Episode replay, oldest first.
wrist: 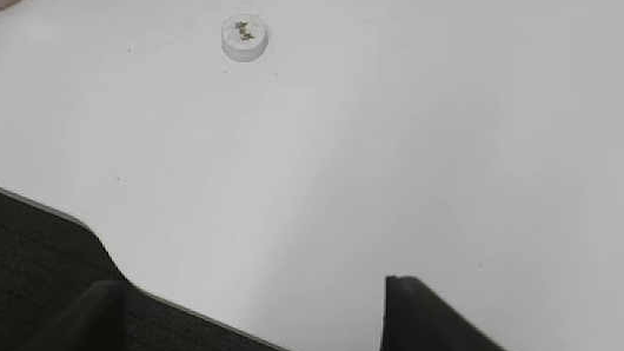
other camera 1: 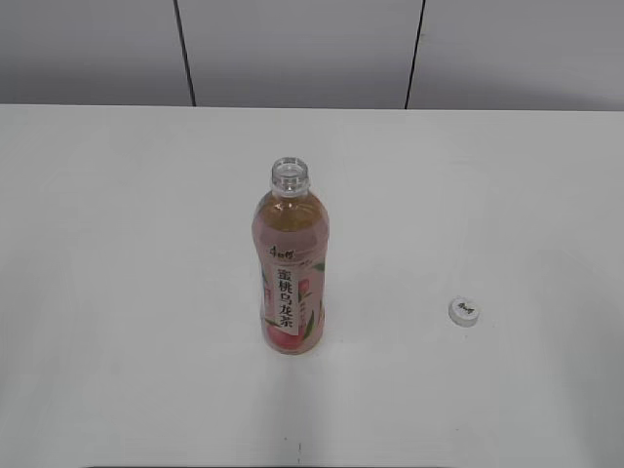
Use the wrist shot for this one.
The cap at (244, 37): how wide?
I'd estimate 3.0 cm.
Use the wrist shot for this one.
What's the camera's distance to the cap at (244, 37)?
I'd estimate 37.1 cm.
